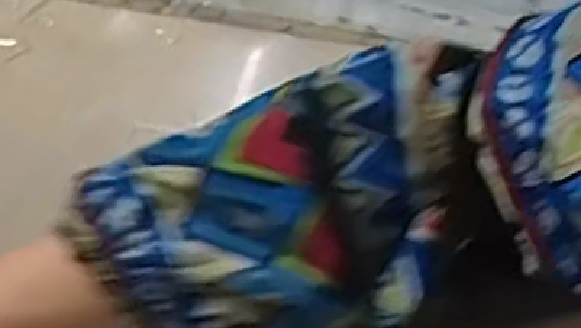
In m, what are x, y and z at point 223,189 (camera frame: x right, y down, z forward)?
(-0.021, 0.008, 0.329)

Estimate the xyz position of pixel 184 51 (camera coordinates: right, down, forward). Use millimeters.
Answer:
(-54, -58, 526)

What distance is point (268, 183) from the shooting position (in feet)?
1.07

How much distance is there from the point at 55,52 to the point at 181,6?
0.07m

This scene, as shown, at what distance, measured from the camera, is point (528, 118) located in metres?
0.31

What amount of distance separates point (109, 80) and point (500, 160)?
24.8 cm

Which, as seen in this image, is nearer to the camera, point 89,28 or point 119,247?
point 119,247

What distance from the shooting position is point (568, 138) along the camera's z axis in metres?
0.31

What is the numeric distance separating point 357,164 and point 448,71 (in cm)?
4.6

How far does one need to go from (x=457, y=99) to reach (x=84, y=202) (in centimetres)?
13.1

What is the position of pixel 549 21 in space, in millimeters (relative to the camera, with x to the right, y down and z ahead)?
(86, -47, 326)

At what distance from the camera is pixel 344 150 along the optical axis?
336 mm

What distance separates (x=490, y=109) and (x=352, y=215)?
0.191 feet

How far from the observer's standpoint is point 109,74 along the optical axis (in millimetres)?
513

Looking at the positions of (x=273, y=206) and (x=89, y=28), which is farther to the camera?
(x=89, y=28)

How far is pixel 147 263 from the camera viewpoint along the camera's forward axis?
34.3 centimetres

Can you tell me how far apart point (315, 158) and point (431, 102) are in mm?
43

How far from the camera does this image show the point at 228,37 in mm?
531

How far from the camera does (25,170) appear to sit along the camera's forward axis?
48.0cm

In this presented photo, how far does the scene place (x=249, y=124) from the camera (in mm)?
329

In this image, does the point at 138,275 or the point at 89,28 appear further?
the point at 89,28
